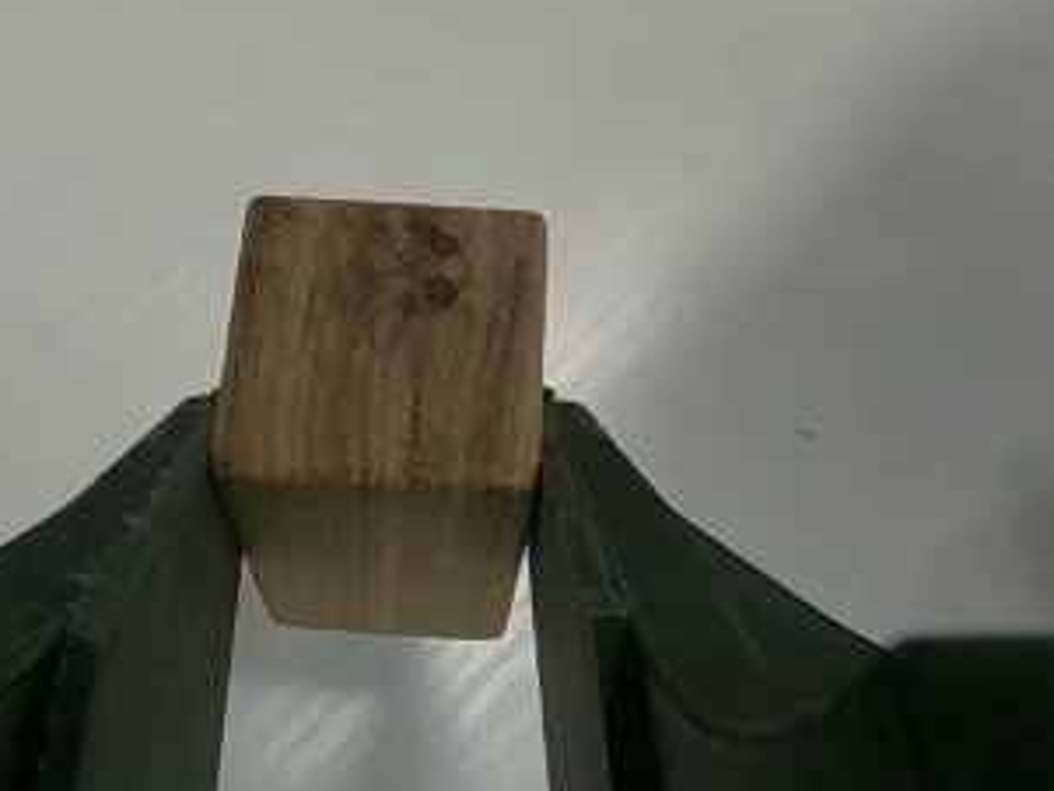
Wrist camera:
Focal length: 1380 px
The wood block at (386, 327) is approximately 2.9 centimeters in width.
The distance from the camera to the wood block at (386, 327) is 12.8 centimeters.
